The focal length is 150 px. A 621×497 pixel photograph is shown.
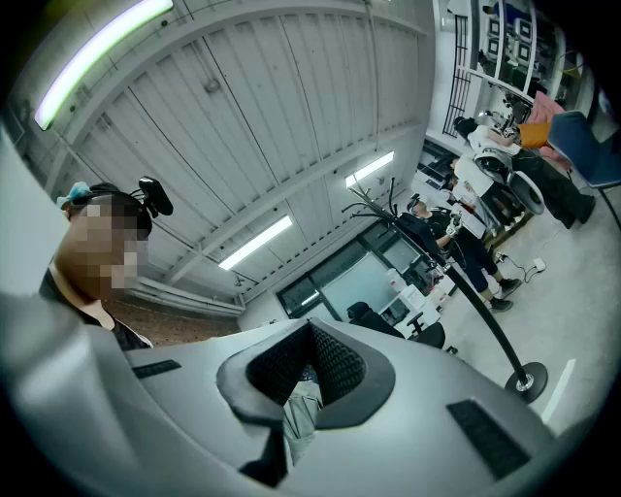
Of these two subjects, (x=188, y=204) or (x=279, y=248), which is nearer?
(x=188, y=204)

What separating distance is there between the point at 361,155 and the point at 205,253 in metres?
2.918

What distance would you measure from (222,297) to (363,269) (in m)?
3.295

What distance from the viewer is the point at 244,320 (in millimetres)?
3117

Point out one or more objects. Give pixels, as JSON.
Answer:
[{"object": "canopy fabric", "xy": [303, 416]}]

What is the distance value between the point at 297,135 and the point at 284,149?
22.9cm

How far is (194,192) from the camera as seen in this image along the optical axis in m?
1.333

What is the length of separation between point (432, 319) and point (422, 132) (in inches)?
158.33

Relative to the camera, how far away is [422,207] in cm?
140.9

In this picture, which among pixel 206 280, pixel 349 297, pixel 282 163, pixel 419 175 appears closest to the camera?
pixel 282 163

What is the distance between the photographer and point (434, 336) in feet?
3.229

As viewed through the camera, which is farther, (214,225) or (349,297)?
(349,297)

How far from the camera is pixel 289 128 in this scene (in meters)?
1.413

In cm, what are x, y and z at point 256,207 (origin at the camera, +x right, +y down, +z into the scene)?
(-69.1, -51.9, 181.4)

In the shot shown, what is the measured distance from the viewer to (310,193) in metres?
2.320

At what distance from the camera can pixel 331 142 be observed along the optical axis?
5.950 ft

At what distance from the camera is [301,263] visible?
3.396 meters

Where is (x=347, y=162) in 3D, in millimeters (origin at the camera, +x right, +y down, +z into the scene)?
(643, -1425, 2233)
